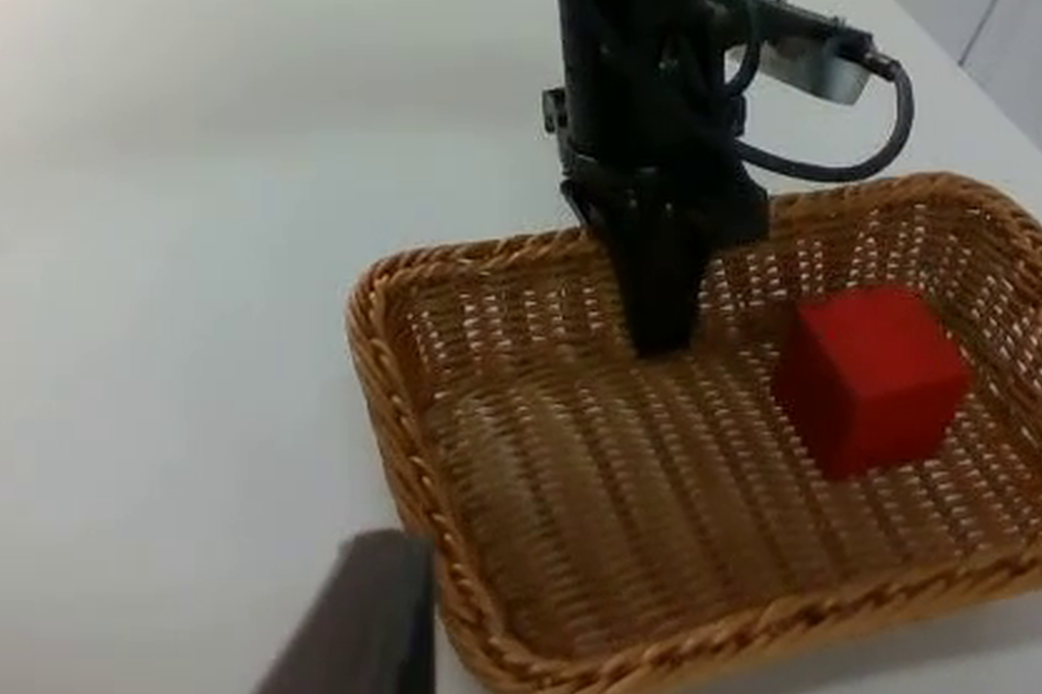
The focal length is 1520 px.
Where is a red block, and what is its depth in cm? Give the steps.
Position in the image: (870, 380)
Edge pixels: (779, 402), (961, 356)
Apparent size = sqrt((961 - 779)^2 + (402 - 356)^2) = 188 px
Real size: about 7.5 cm
Depth = focal length * real size / apparent size = 1520 * 7.5 / 188 = 60.6 cm
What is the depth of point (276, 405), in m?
0.616
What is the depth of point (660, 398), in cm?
64.2
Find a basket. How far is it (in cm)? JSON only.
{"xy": [638, 530], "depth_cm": 59.0}
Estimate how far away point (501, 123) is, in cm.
78.9
